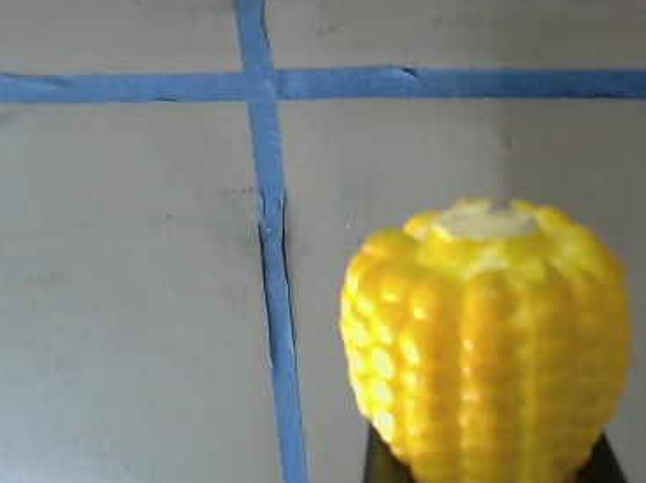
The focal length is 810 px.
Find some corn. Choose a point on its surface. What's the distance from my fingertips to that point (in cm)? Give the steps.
Where the fingertips would meet: pixel (481, 465), depth ≈ 16.0 cm
Corn: pixel (486, 328), depth ≈ 12.3 cm
Forward = object depth - fingertip depth = 12.3 - 16.0 = -3.7 cm
Right of the fingertips ≈ -0.2 cm
Down from the fingertips ≈ -3.4 cm
Distance = sqrt(forward^2 + right^2 + down^2) = sqrt((-3.7)^2 + (-0.2)^2 + (-3.4)^2) = 5.0 cm
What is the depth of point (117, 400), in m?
0.326
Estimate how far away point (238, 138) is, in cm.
27.9
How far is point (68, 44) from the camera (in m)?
0.272
